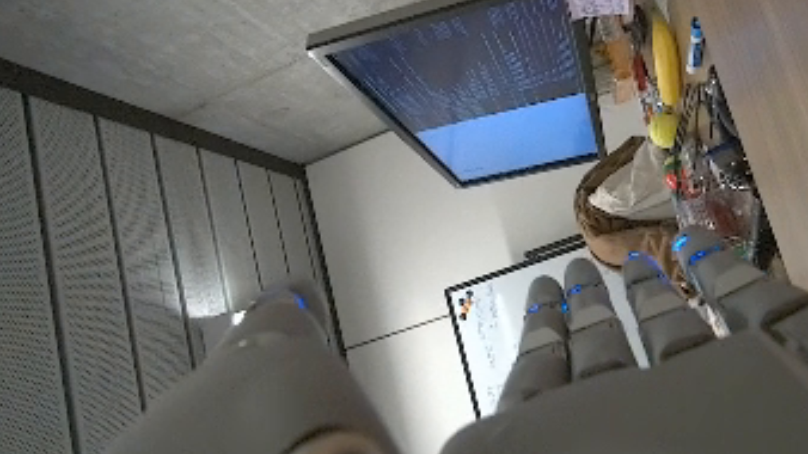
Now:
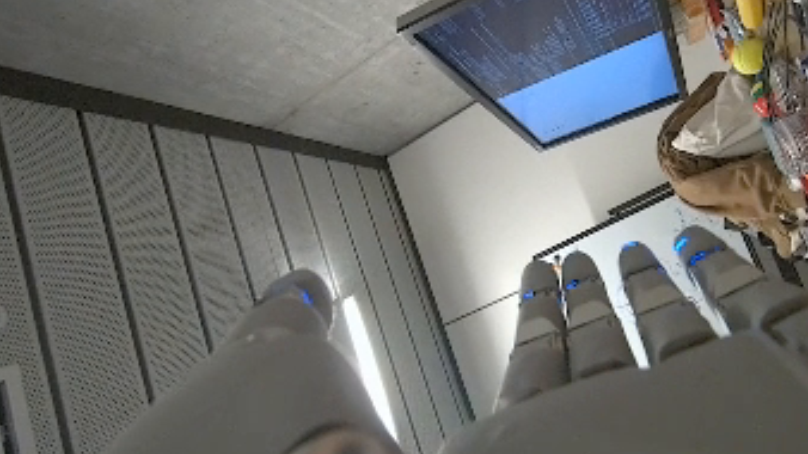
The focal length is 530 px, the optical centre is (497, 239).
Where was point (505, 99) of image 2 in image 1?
[424, 133]
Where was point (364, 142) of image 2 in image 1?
[281, 147]
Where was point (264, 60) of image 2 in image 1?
[172, 46]
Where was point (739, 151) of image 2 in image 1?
[650, 216]
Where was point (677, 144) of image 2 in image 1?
[593, 200]
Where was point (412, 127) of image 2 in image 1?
[335, 139]
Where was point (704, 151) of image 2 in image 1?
[617, 211]
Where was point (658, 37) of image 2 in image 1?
[580, 97]
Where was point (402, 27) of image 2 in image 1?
[313, 46]
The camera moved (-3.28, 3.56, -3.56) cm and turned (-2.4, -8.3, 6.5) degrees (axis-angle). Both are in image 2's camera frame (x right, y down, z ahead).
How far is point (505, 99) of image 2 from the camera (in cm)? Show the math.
In image 1: (424, 133)
Lens distortion: small, but non-square pixels can throw off triangulation
Depth: about 104.9 cm
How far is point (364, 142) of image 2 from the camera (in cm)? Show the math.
In image 1: (281, 147)
Lens distortion: small
Corrected for the turn = (281, 147) rotated by (2.4, 8.3, -6.5) degrees = (355, 149)
Disparity in x = 355 - 364 = -9 px, too small to triangulate
Depth: about 256.7 cm
